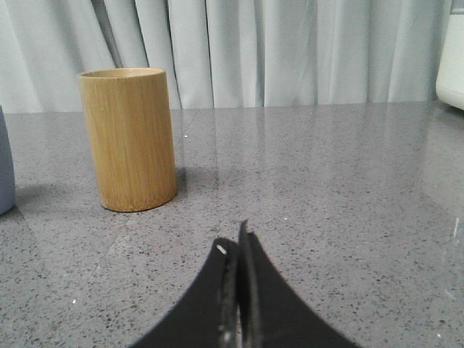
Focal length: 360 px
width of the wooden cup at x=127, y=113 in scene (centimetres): 8
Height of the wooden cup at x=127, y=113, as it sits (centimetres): 13
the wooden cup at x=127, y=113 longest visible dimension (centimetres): 15
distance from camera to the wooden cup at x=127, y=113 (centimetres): 31
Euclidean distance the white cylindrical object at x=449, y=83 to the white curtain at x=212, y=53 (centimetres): 43
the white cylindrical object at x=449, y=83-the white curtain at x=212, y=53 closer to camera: white cylindrical object
